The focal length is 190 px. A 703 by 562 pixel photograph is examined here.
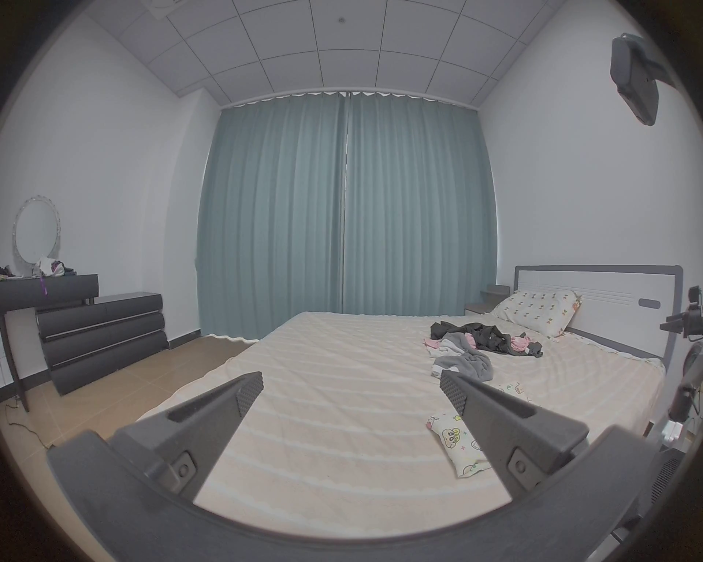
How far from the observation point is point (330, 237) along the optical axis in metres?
1.722

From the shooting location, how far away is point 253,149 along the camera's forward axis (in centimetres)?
167.2

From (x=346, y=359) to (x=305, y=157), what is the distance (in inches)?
74.16

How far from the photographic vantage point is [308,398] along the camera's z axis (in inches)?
18.72

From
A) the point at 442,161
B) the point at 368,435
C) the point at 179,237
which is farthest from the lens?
the point at 442,161

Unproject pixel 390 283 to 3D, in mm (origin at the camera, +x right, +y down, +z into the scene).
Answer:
(376, 27, 1754)

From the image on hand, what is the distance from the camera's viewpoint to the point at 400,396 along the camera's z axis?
49.4 cm

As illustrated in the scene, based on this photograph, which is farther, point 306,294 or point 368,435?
point 306,294

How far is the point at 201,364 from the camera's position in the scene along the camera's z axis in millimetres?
1206

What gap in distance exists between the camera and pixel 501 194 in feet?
5.150

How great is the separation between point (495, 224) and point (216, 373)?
99.30 inches

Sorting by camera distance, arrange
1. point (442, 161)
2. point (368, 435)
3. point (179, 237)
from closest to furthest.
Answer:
point (368, 435)
point (179, 237)
point (442, 161)

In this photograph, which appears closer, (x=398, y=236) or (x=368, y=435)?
(x=368, y=435)

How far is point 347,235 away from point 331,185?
52.3 centimetres

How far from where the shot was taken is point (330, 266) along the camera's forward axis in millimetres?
1732

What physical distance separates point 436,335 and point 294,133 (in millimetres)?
2261

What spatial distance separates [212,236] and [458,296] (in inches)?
104.58

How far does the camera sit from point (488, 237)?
1741mm

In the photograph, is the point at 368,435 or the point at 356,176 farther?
the point at 356,176

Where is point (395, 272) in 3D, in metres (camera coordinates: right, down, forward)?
(0.421, -0.079, 1.749)

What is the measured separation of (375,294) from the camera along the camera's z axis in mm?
1760

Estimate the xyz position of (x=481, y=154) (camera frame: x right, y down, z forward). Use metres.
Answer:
(1.508, -1.450, 1.661)

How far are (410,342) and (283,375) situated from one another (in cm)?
62.7
